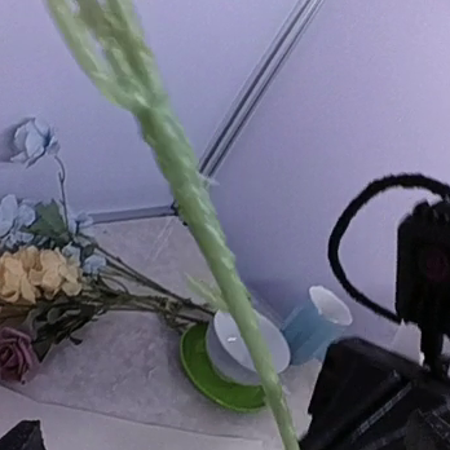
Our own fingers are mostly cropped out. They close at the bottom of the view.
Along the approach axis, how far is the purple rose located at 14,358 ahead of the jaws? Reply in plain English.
Projected onto the approach axis, the distance from the fingertips to the purple rose located at 14,358 comes to 9.3in.
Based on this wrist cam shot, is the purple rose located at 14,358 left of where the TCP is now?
Yes.
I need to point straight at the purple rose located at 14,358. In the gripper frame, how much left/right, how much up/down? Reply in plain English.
Aligning the claw with the purple rose located at 14,358 in the tool frame takes 7.8in to the left and 8.2in down.
